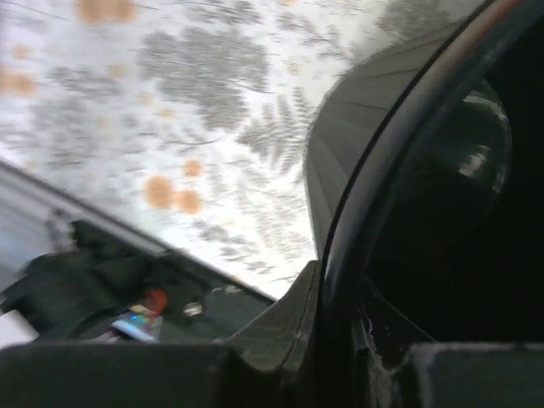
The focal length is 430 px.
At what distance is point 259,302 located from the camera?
0.50 m

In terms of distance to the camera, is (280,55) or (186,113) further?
(186,113)

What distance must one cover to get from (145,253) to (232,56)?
253 millimetres

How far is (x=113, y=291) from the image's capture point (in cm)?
48.9

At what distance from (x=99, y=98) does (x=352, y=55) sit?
0.992 feet

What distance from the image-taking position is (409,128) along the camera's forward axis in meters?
0.09

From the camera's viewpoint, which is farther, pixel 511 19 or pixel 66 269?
pixel 66 269

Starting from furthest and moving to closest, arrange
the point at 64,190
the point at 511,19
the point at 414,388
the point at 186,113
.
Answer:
1. the point at 64,190
2. the point at 186,113
3. the point at 511,19
4. the point at 414,388

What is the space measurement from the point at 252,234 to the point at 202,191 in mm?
75

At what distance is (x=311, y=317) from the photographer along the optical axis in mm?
94

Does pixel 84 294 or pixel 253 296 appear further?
pixel 253 296

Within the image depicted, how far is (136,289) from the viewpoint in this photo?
20.58 inches

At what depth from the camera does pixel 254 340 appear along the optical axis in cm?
8.2

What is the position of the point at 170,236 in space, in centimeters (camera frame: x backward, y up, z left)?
(-53.4, -3.8, 11.7)

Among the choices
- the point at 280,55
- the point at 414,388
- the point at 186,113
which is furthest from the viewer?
the point at 186,113

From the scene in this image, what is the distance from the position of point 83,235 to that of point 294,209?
28.1cm

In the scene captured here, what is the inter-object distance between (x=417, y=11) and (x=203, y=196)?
0.29m

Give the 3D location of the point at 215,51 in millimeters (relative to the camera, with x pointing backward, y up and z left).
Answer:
(-469, 158, 56)

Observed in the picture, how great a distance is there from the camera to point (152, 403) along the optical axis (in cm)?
3.3

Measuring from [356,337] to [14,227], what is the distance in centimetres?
65.3

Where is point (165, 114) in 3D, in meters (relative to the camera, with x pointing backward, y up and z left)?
(-0.507, 0.099, 0.115)

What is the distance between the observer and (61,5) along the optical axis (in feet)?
1.76

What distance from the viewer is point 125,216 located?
0.56 metres
